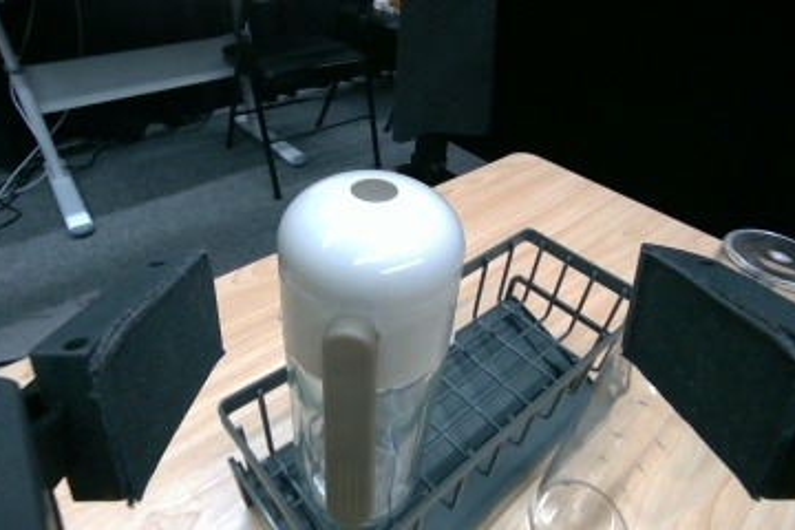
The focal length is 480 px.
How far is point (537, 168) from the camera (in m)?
0.617
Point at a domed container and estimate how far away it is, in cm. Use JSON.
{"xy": [369, 232], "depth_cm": 13.0}
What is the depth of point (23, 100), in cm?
148.3
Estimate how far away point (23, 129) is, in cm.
171.0
